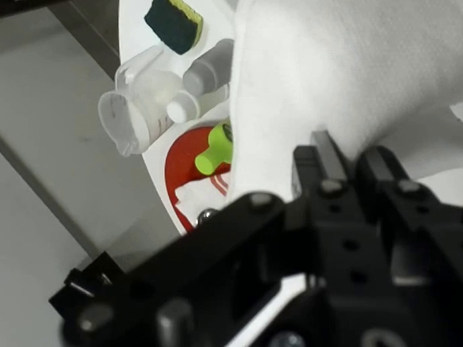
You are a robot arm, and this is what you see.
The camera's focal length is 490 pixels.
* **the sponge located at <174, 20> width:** 7.0 centimetres
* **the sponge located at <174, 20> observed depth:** 55.4 centimetres
